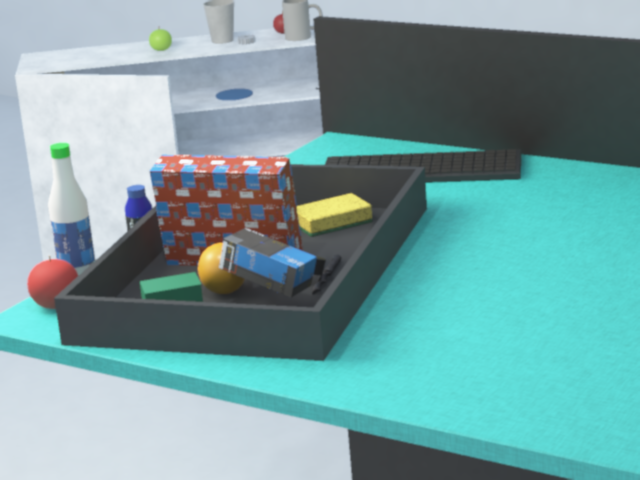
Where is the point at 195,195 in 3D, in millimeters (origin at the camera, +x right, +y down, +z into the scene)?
(-194, -69, 2588)

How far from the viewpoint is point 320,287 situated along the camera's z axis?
8.261 ft

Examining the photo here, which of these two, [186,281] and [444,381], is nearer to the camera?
[444,381]

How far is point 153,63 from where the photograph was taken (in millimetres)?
4696

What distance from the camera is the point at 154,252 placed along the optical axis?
2.697 meters

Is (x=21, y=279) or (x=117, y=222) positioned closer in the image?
(x=117, y=222)

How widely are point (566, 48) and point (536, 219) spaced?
0.366m

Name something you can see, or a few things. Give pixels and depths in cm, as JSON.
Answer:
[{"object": "bottle", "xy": [69, 212], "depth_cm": 255.7}]

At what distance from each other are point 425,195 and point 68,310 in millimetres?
705

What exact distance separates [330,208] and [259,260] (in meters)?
0.366

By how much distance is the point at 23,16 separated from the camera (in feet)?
22.603

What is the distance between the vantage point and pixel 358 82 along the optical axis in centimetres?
319.0

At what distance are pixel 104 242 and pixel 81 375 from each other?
37.3cm

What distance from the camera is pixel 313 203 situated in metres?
2.794

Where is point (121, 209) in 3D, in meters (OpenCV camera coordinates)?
(-0.536, -0.082, 4.492)

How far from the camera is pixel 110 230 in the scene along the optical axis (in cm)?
452.8

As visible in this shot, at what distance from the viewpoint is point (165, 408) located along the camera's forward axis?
166.14 inches

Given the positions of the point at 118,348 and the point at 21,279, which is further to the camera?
the point at 21,279
